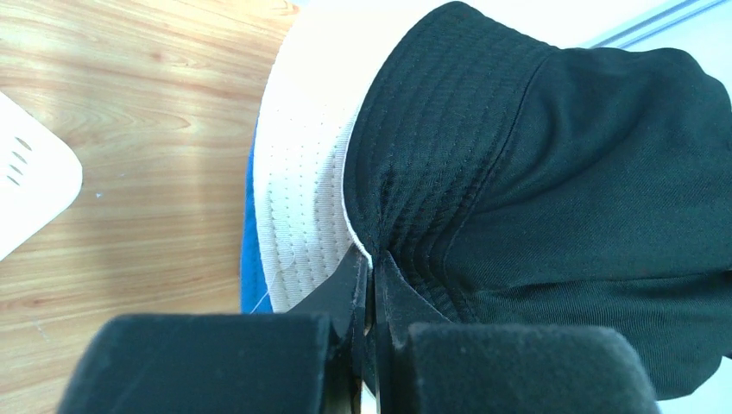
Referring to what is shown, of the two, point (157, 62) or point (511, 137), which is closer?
point (511, 137)

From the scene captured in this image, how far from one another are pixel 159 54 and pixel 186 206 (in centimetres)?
11.0

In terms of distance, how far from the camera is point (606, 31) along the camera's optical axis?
584 millimetres

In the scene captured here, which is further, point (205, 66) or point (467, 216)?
point (205, 66)

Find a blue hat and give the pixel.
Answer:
(250, 250)

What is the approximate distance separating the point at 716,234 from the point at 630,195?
0.035 meters

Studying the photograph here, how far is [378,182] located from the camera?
0.449 feet

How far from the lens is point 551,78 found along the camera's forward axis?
0.505 ft

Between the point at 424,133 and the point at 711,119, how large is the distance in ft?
0.365

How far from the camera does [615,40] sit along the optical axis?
1.932ft

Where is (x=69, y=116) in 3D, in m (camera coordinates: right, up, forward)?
(-0.177, 0.055, 0.215)

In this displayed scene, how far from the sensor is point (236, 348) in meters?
0.033

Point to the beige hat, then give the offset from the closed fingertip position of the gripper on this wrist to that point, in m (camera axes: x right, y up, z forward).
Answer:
(302, 190), offset (-0.025, 0.026, -0.014)

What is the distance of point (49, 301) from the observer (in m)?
0.192

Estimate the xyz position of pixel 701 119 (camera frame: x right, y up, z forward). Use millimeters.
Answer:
(126, 35, 141)

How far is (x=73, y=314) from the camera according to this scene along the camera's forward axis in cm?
19.7

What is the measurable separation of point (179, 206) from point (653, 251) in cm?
25.9

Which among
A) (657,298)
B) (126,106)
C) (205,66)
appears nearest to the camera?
(657,298)

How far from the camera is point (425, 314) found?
84 mm
